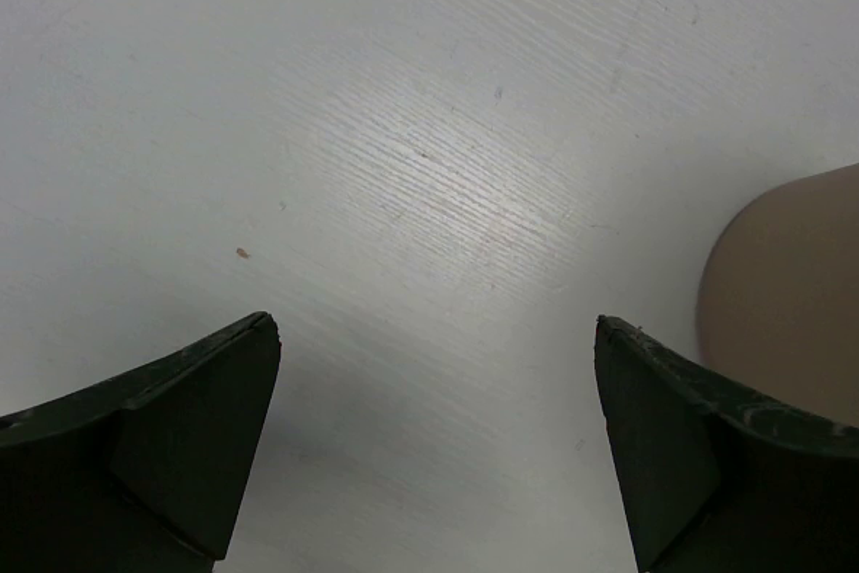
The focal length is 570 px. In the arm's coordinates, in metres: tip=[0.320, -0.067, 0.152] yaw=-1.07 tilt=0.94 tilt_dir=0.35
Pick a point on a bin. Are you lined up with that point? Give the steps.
Bin: at (829, 288)
Spot straight below the gripper: (388, 309)
Gap right in the image ≈ 0.162 m
Gap up in the image ≈ 0.011 m
Image right, in the arm's axes = (cos(yaw), sin(yaw)) = (cos(-1.07), sin(-1.07)) = (0.480, -0.877)
Image up, in the arm's axes = (-sin(yaw), cos(yaw)) = (0.877, 0.480)
Move = gap right · image right + gap up · image up = 0.162 · (0.480, -0.877) + 0.011 · (0.877, 0.480) = (0.087, -0.137) m
Goal = tip + move = (0.320, -0.067) + (0.087, -0.137) = (0.407, -0.204) m
Length of the move = √(0.087² + (-0.137)²) = 0.162 m
Lined up (within 0.02 m)? 0.162 ≥ 0.02, so no
